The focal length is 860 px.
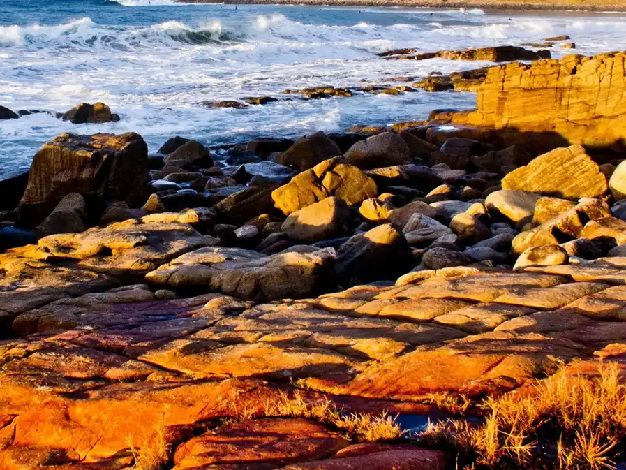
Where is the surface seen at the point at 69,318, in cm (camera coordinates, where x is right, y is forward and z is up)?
(-225, 788, -78)

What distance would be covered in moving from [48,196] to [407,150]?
24.7ft

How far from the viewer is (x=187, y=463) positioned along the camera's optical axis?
461 cm

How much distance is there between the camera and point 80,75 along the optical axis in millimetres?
36602

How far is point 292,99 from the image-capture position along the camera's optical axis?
30.0m

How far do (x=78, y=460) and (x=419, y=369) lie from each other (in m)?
2.23

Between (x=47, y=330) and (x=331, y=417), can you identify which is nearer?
(x=331, y=417)

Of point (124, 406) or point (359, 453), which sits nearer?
point (359, 453)

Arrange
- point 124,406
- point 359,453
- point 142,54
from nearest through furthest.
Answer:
1. point 359,453
2. point 124,406
3. point 142,54

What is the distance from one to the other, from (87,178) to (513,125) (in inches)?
422

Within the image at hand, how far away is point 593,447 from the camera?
15.2 ft

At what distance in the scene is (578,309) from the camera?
7367 millimetres

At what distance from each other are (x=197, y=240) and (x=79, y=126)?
14989 mm

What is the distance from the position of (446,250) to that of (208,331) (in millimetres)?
4204

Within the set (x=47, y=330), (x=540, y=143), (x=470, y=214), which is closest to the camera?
(x=47, y=330)

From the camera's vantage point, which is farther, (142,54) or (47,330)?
(142,54)

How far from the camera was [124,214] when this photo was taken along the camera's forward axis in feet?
43.9

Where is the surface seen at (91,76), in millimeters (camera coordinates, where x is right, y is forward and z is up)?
(-9653, 36481, 6884)

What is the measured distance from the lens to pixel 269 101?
29.5m

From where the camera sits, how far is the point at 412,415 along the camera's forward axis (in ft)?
17.3

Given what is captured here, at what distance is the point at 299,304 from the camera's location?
808 centimetres

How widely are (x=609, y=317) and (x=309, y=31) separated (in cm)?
6059

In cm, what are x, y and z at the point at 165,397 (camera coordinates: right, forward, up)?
(-94, 552, -103)
